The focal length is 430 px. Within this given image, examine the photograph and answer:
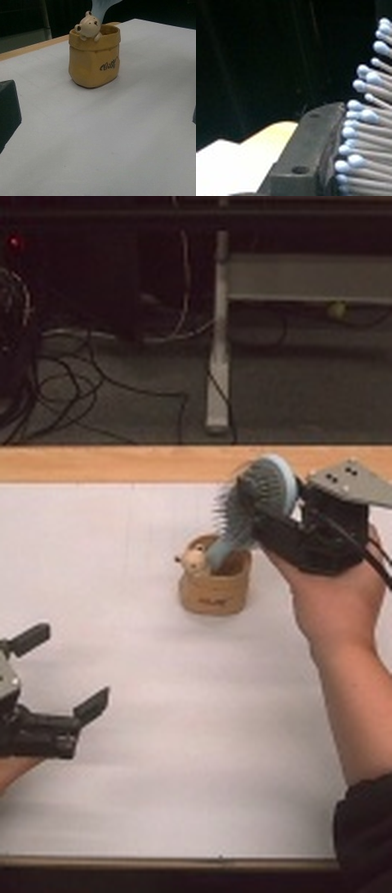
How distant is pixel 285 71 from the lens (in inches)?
62.83

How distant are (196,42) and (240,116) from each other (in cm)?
28.3

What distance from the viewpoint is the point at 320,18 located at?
1.475 m

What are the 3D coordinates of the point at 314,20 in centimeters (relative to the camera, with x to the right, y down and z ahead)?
(7.6, -26.0, 148.2)

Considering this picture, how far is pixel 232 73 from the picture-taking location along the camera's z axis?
1458mm

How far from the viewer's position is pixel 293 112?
1.646m

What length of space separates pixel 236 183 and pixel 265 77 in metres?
1.072

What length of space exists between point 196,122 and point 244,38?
1.007 ft

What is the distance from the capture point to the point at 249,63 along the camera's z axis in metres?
1.495

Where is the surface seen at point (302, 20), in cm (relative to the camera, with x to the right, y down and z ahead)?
(3.6, -25.4, 145.4)

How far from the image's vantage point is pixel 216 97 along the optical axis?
1.430m

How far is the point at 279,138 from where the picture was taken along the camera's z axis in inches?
22.64

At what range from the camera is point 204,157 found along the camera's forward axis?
0.551m

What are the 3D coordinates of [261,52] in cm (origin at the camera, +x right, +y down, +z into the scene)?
(-9.9, -15.3, 151.4)

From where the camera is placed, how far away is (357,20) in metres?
1.373
